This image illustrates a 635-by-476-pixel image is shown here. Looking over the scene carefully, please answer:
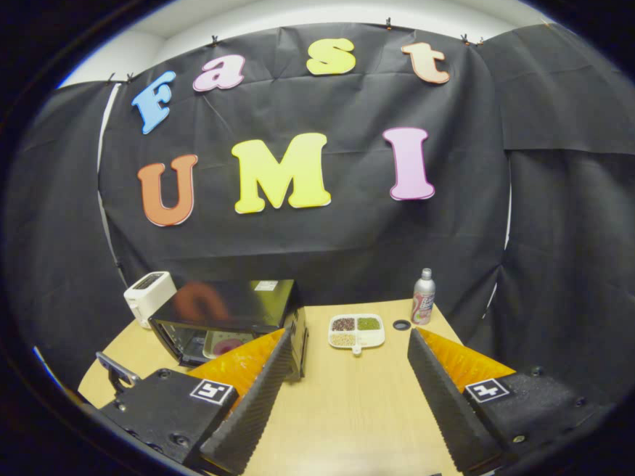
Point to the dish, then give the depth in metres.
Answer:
(217, 342), 0.535 metres

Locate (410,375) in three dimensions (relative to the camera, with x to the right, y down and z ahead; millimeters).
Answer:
(202, 359, 410)

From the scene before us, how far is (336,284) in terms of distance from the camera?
860 mm

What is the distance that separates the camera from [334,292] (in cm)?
86.8

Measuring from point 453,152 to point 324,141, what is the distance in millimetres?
469

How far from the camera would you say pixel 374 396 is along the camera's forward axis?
370mm

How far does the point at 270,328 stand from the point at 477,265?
2.690 ft

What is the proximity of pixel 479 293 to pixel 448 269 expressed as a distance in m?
0.23

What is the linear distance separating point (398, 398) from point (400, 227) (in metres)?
0.62

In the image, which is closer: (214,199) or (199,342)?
(199,342)

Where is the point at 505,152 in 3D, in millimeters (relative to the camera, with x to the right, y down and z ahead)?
(714, -396, 617)

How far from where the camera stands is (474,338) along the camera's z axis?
843 mm

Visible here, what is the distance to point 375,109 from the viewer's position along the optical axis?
679mm

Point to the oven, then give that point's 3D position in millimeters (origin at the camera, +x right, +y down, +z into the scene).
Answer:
(231, 315), at (-184, 181, 439)

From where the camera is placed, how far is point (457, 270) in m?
0.78

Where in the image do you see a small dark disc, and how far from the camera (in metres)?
(401,325), 0.603 metres

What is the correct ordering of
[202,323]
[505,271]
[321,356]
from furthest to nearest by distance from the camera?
1. [505,271]
2. [321,356]
3. [202,323]

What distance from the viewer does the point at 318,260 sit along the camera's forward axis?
0.84m

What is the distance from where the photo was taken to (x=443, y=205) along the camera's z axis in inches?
28.80
